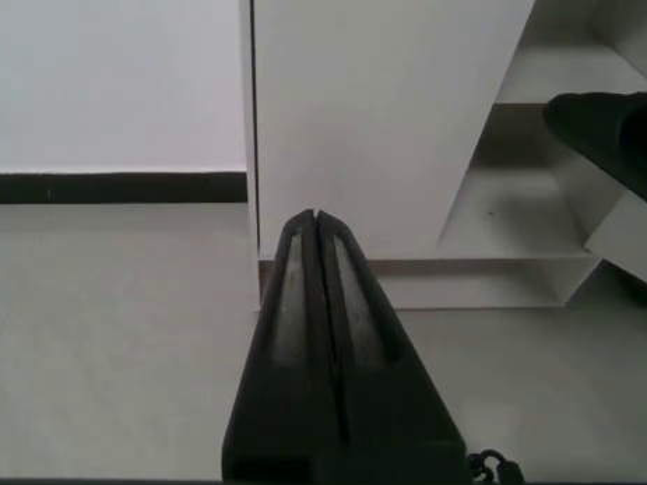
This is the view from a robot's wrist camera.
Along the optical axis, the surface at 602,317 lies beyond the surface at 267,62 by 14 inches.
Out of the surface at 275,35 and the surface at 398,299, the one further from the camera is the surface at 398,299.
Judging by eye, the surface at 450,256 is 23 inches from the camera.
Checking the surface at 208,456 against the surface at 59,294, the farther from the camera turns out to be the surface at 59,294.
